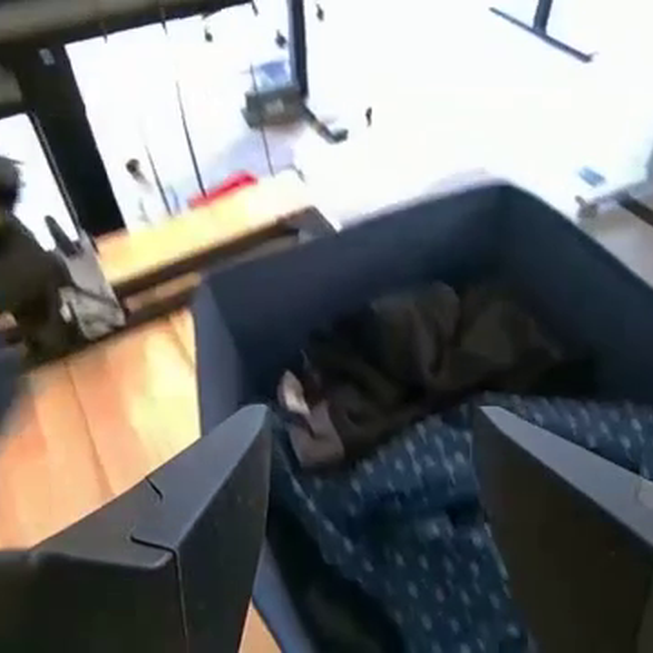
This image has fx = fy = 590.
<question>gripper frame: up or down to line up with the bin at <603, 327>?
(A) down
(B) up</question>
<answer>(A) down</answer>
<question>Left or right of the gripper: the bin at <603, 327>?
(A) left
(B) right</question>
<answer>(B) right</answer>
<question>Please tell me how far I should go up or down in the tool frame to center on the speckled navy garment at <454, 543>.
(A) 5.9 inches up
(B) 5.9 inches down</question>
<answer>(B) 5.9 inches down</answer>
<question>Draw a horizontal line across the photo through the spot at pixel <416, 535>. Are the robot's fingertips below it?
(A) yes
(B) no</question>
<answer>(B) no</answer>
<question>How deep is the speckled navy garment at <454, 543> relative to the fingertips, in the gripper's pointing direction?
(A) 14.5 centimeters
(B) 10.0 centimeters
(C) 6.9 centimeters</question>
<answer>(A) 14.5 centimeters</answer>
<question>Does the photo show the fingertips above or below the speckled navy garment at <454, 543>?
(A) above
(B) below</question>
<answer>(A) above</answer>
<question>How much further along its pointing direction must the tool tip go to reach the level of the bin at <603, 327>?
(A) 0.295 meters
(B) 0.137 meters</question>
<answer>(A) 0.295 meters</answer>
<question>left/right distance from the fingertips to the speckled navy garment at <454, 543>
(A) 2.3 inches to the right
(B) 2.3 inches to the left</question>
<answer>(A) 2.3 inches to the right</answer>
